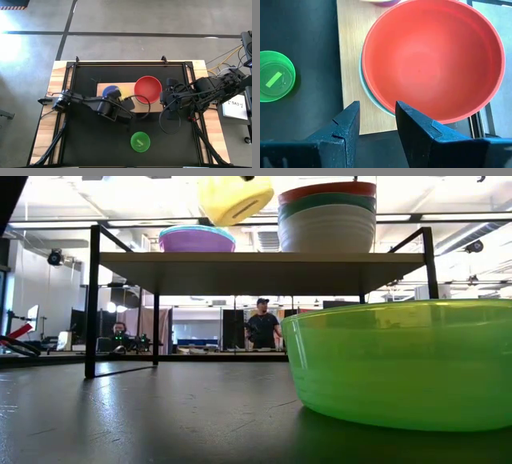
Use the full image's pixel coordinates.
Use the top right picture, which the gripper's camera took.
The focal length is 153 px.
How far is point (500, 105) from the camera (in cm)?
164.0
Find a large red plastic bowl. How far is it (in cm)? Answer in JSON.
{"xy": [433, 59], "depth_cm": 22.0}
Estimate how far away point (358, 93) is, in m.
0.282
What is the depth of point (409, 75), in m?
0.226
